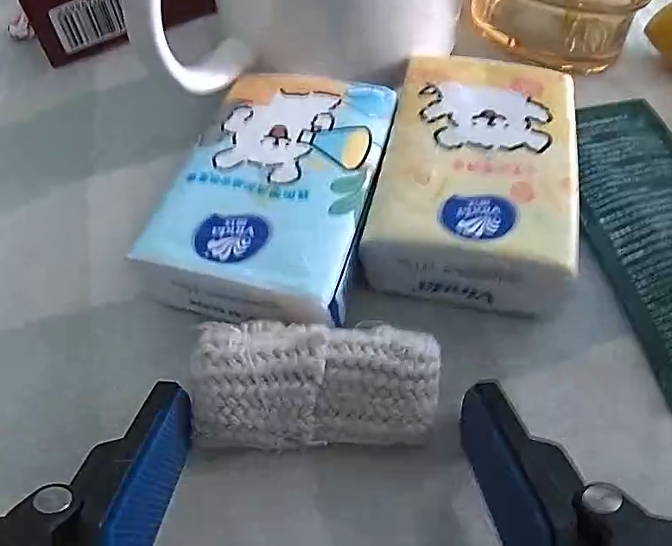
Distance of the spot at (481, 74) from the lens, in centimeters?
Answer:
14.7 cm.
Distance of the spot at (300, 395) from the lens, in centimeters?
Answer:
10.9 cm.
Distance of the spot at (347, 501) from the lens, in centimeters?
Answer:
11.3 cm.
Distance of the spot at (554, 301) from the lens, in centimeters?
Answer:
12.4 cm.
